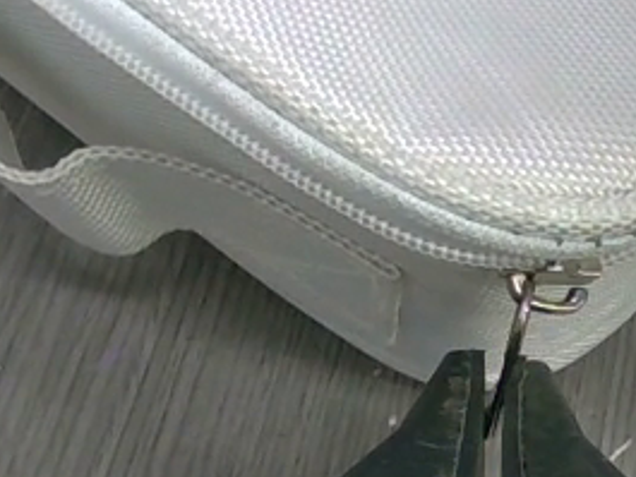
Of point 51,212 and point 409,377, which lies nearer to the camera?
point 51,212
Which is the more distant of point 414,111 and point 519,442?
point 414,111
Point 522,264 is less than 200 mm from camera, true?
yes
How far away does point 411,5 sit from the point where this was shot?
~133 mm
what's the real distance point 414,111 to point 519,442
~45 mm
Please tell me the depth of point 406,147 as seen from the camera.
~119 mm
